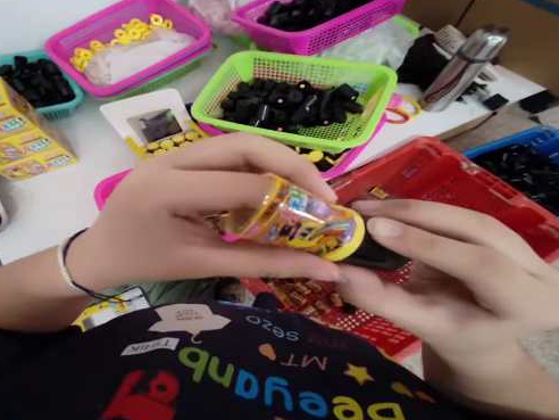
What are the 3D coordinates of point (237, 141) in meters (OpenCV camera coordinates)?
(-0.019, -0.038, 0.151)

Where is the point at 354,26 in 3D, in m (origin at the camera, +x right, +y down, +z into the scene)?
(0.145, -0.496, 0.765)

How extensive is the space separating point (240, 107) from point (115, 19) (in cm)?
50.9

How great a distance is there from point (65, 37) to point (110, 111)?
0.376 metres

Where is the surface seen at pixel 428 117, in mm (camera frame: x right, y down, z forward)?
(331, -280, 895)

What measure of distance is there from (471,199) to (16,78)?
115.7 centimetres

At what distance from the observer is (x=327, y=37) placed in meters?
0.745

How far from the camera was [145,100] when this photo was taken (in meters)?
0.662

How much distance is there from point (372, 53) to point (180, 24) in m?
0.472

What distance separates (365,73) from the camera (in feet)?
2.563

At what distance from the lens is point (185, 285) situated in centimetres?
119.6

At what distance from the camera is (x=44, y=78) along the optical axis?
0.803 metres

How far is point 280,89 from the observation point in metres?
0.788

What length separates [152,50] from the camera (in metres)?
0.820

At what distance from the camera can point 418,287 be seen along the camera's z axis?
186 millimetres

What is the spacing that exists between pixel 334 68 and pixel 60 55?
0.643 metres

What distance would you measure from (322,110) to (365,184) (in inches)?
15.80

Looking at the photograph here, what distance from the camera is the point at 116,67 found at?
800 millimetres
